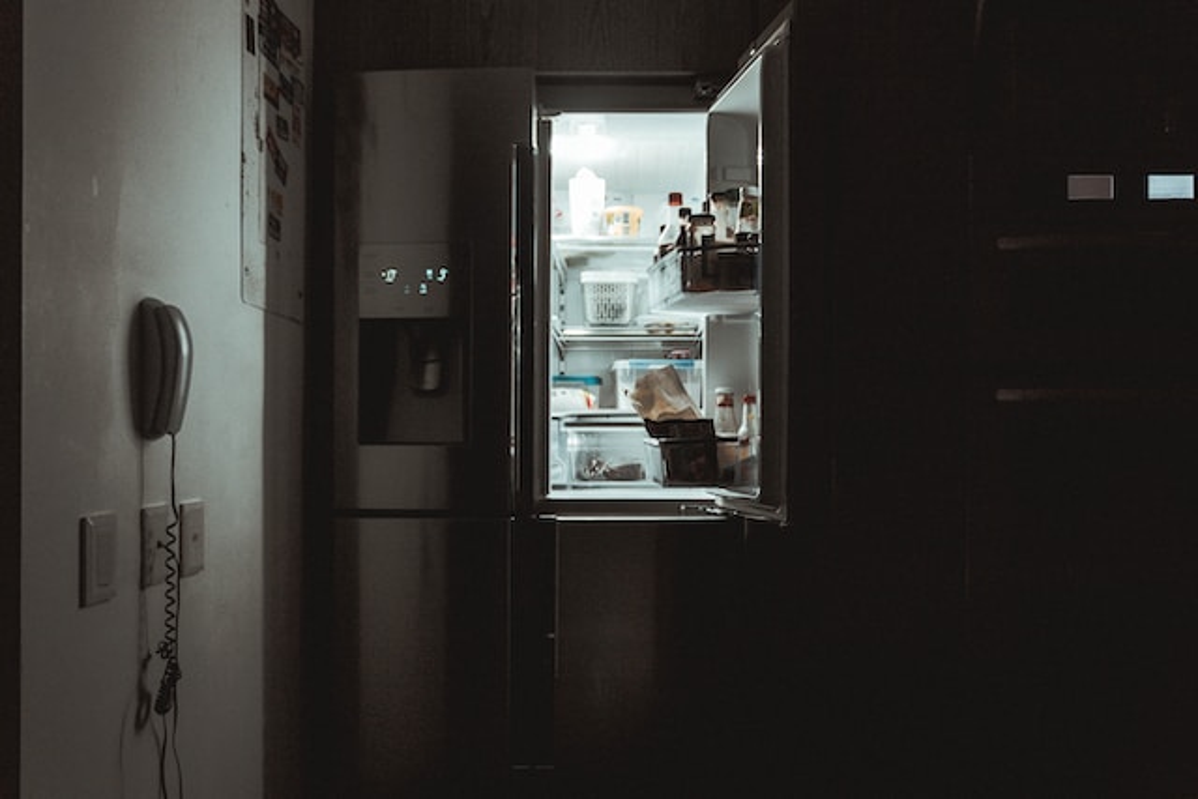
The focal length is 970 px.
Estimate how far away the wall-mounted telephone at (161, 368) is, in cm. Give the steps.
Edge pixels: (155, 298), (155, 440)
True size across the line of sight ~ 20.4 cm
Size in the image = 440 - 298 = 142 px
Distance from the camera = focal length * true size / size in the image = 970 * 20.4 / 142 = 139.4 cm
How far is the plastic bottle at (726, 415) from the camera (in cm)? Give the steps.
Edge pixels: (727, 387), (727, 437)
True size across the line of sight ~ 12.6 cm
Size in the image = 437 - 387 = 50 px
Distance from the camera = focal length * true size / size in the image = 970 * 12.6 / 50 = 244.4 cm
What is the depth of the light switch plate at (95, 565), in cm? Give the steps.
Edge pixels: (97, 513), (97, 605)
True size across the line of sight ~ 12.2 cm
Size in the image = 605 - 513 = 92 px
Distance from the camera = focal length * true size / size in the image = 970 * 12.2 / 92 = 128.6 cm
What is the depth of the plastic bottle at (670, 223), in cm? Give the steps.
Edge pixels: (679, 191), (665, 254)
True size across the line of sight ~ 16.6 cm
Size in the image = sqrt((679 - 665)**2 + (254 - 191)**2) = 65 px
Distance from the camera = focal length * true size / size in the image = 970 * 16.6 / 65 = 247.7 cm
